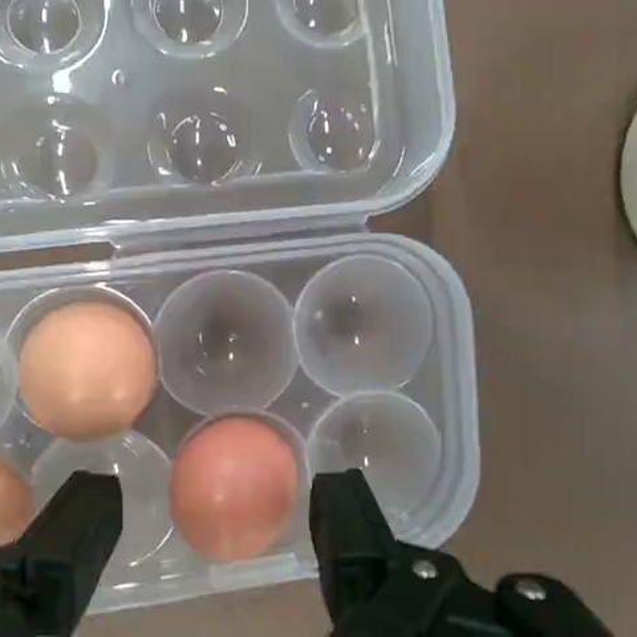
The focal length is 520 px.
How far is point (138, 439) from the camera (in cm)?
17.6
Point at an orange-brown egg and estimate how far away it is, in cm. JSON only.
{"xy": [86, 365], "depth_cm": 14.7}
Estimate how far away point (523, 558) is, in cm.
22.3
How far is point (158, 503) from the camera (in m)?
0.182
